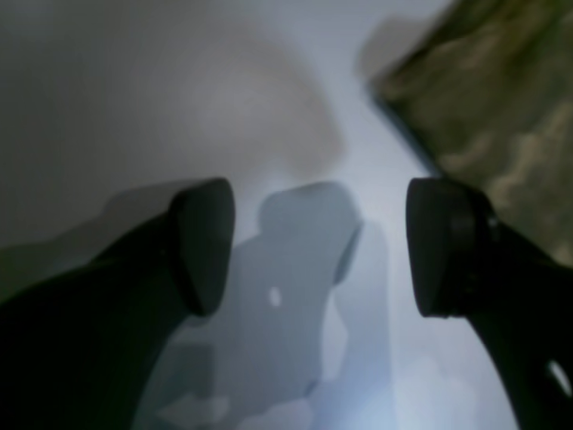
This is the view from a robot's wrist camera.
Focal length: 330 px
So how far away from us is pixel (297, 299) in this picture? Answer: About 0.123 m
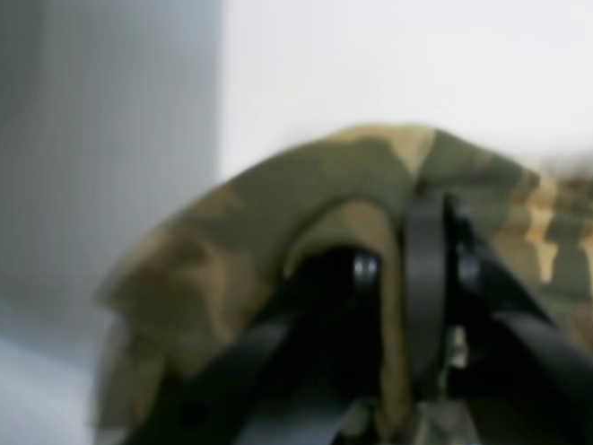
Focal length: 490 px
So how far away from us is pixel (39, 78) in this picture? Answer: About 0.361 m
